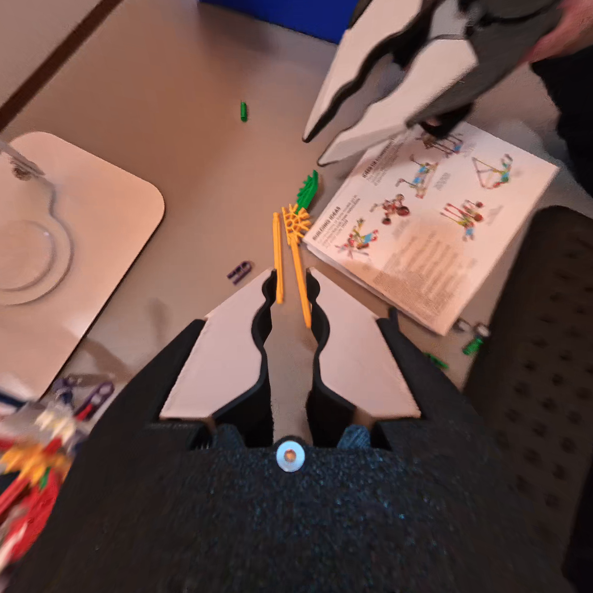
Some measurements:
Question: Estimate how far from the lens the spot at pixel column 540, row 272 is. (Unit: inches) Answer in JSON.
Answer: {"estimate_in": 9}

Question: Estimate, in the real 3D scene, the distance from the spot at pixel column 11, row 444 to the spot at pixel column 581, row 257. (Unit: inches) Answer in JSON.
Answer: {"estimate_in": 17}

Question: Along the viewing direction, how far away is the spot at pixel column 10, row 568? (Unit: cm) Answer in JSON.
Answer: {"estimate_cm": 14}

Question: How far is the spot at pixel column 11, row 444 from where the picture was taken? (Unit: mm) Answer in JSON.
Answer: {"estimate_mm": 131}

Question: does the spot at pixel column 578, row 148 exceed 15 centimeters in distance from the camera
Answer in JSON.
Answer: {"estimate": true}

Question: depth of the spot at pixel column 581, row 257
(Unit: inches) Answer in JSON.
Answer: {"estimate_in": 9}

